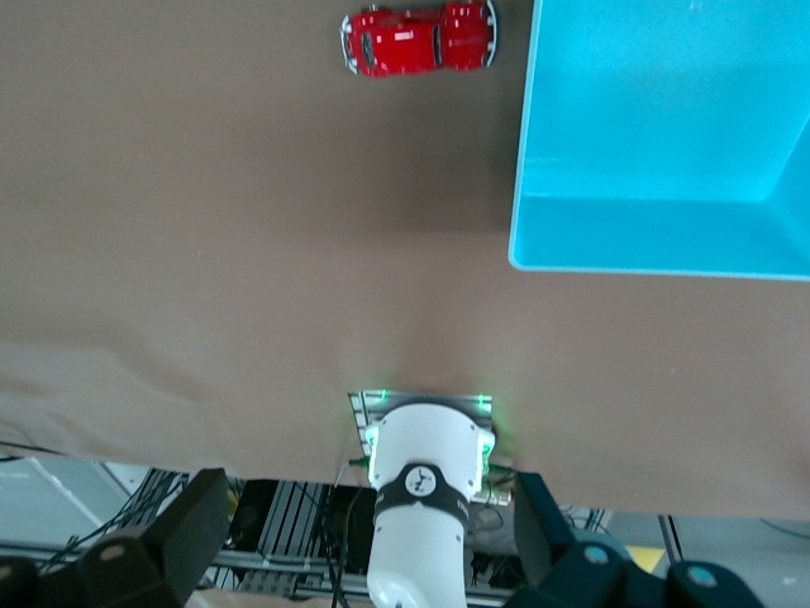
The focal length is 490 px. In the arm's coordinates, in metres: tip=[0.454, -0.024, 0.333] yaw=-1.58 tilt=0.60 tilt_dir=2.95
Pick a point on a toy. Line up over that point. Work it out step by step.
Toy: at (419, 38)
Where the gripper would land: (436, 122)
Gap right in the picture ≈ -0.012 m
Gap up in the picture ≈ 0.072 m
Picture right, in the arm's axes = (cos(yaw), sin(yaw)) = (cos(-1.58), sin(-1.58)) = (-0.009, -1.000)
Picture up, in the arm's axes = (-sin(yaw), cos(yaw)) = (1.000, -0.009)
Move = gap right · picture right + gap up · picture up = -0.012 · (-0.009, -1.000) + 0.072 · (1.000, -0.009) = (0.072, 0.011) m
New position = tip + move = (0.454, -0.024) + (0.072, 0.011) = (0.526, -0.013) m
Distance to move = √(0.072² + 0.011²) = 0.073 m
Already lined up (within 0.02 m)? 0.073 ≥ 0.02, so no
